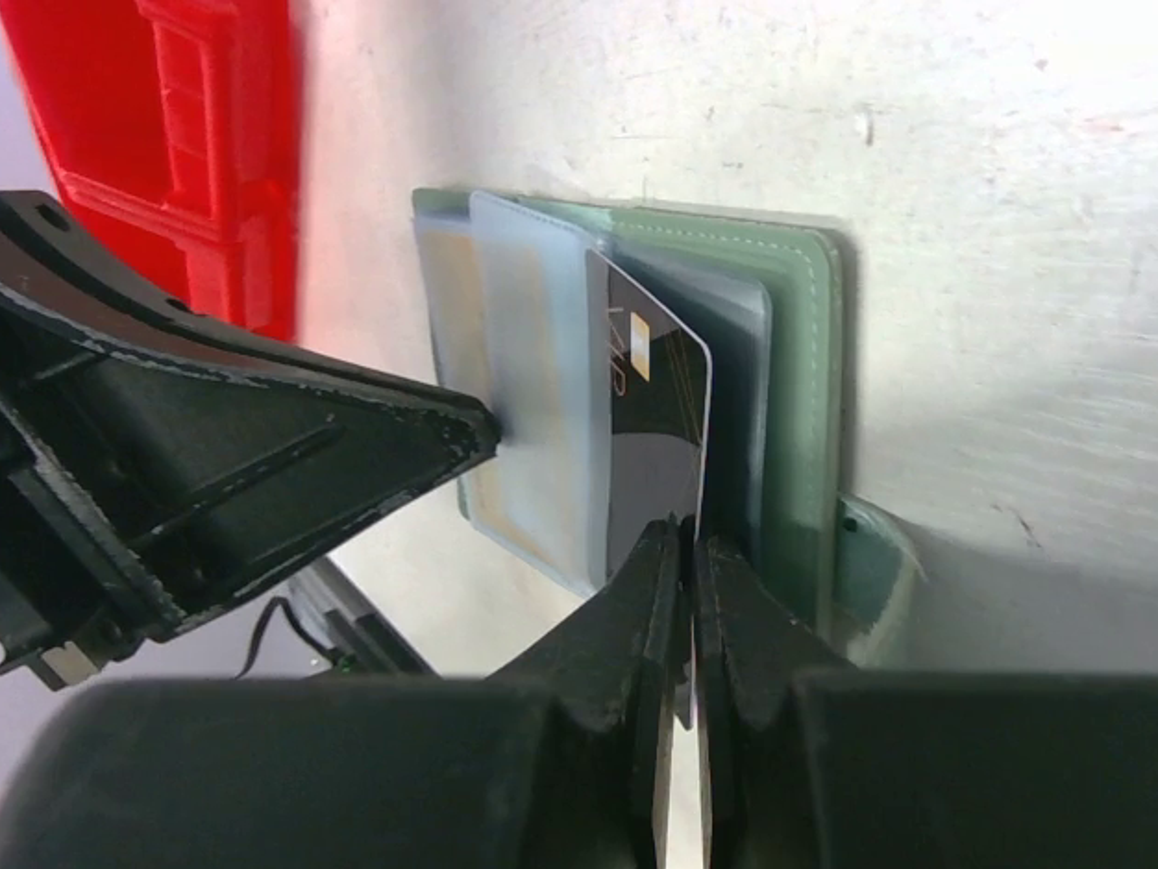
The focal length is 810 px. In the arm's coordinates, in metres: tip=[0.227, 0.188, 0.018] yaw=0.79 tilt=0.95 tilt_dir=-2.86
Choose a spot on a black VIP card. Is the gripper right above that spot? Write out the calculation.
Black VIP card: pixel (652, 435)
Where the gripper would land: (741, 516)
Offset right in the image ≈ -0.015 m
Offset up in the image ≈ 0.014 m
Image right, in the arm's axes = (cos(yaw), sin(yaw)) = (cos(0.79), sin(0.79)) = (0.704, 0.710)
Image up, in the arm's axes = (-sin(yaw), cos(yaw)) = (-0.710, 0.704)
Move = offset right * image right + offset up * image up = -0.015 * (0.704, 0.710) + 0.014 * (-0.710, 0.704) = (-0.020, -0.001) m
Target = tip + move = (0.227, 0.188) + (-0.020, -0.001) = (0.207, 0.187) m
Length of the move = sqrt((-0.020)^2 + (-0.001)^2) = 0.02002 m
Lined up (within 0.02 m)? 0.02002 >= 0.02, so no
